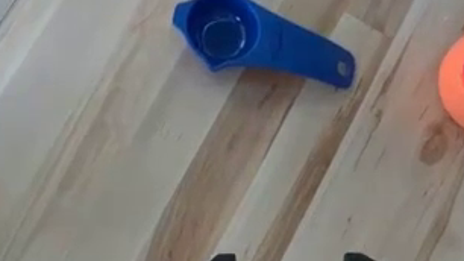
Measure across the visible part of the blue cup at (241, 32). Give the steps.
True size: about 12.4 cm
Endpoints: (172, 23), (343, 47)
Apparent size = sqrt((343 - 172)^2 + (47 - 23)^2) = 173 px
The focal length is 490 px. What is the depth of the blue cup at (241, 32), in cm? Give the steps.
Depth = focal length * true size / apparent size = 490 * 12.4 / 173 = 35.1 cm
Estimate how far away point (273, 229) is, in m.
0.35
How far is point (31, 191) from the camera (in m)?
0.33
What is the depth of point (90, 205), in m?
0.33
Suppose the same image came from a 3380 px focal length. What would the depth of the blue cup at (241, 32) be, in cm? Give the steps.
Depth = focal length * true size / apparent size = 3380 * 12.4 / 173 = 242.3 cm
